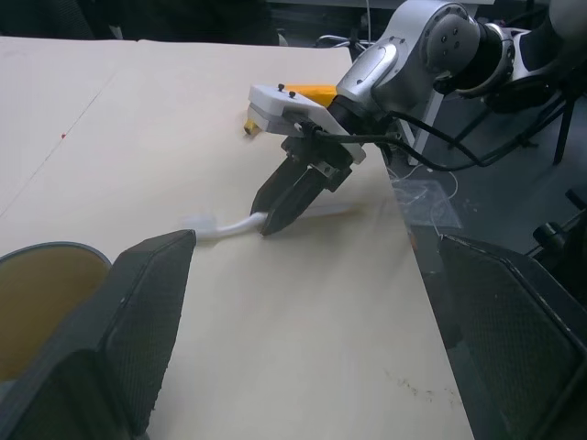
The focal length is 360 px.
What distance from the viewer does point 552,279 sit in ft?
0.23

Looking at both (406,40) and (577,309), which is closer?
(577,309)

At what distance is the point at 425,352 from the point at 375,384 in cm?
4.5

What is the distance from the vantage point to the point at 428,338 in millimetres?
264

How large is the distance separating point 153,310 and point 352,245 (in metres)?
0.27

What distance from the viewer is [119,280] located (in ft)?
0.22

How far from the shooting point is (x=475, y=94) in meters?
0.34

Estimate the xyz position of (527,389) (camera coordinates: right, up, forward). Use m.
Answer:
(0.043, -0.031, 0.066)

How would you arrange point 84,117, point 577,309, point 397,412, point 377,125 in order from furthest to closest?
point 84,117, point 377,125, point 397,412, point 577,309

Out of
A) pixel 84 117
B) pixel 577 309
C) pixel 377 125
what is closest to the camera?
pixel 577 309

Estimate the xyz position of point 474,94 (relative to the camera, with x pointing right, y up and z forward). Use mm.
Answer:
(172, 121, 341)

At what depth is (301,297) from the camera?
11.23 inches

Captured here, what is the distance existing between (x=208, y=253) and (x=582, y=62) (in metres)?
0.36

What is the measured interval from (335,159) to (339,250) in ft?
0.26

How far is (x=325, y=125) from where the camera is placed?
0.28 meters

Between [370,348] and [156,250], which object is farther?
[370,348]

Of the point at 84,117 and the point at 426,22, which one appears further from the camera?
the point at 84,117

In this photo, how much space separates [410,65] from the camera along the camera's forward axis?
0.949 feet

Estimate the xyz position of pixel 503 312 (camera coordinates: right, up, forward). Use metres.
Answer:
(0.042, -0.018, 0.072)

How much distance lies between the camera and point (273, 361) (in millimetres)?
247

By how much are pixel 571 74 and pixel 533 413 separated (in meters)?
0.37

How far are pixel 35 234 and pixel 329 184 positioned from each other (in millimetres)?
266

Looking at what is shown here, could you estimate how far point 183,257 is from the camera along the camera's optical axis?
0.303 ft
